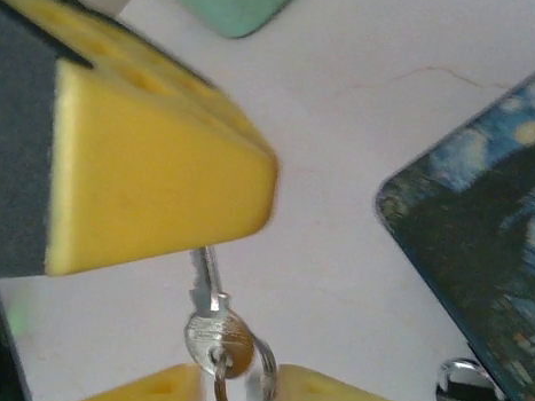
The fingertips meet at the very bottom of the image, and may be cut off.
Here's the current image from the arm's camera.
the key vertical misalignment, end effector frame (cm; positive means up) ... +1.2
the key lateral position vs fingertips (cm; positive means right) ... -0.5
